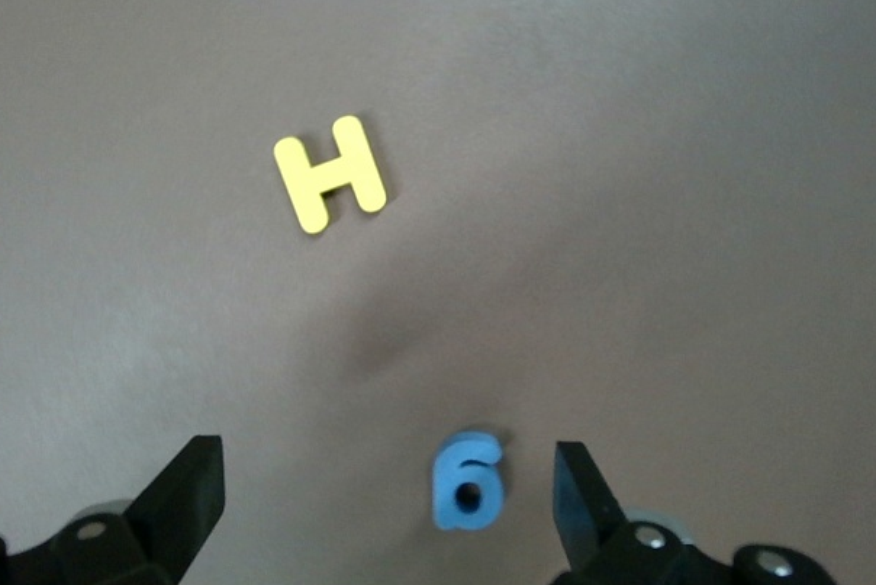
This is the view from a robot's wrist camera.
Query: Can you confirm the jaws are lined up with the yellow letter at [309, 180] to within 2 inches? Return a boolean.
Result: false
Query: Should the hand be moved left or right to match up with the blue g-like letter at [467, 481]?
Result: right
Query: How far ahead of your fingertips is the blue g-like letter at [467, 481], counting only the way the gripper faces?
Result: 2.6 centimetres
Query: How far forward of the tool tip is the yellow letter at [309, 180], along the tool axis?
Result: 2.5 centimetres
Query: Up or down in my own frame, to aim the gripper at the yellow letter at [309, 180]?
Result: up
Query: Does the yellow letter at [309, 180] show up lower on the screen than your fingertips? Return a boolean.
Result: false
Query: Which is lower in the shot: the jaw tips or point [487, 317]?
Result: the jaw tips
